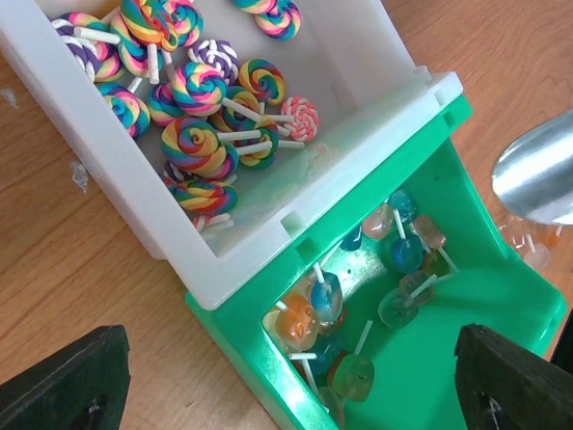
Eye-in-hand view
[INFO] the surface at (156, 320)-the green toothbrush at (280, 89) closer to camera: No green toothbrush in this image
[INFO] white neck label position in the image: Not in view
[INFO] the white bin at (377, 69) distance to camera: 0.218 m
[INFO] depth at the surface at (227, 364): 0.192 m
